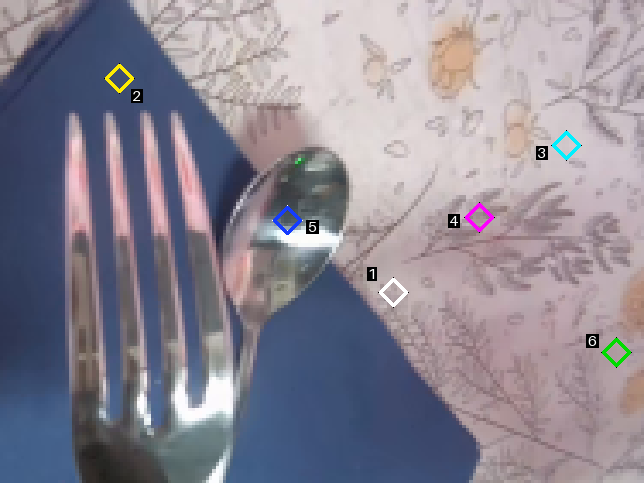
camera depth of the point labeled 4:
8.1 inches
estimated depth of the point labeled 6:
10.6 inches
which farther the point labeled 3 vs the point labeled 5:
The point labeled 3
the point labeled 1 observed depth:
7.5 inches
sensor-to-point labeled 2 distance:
4.7 inches
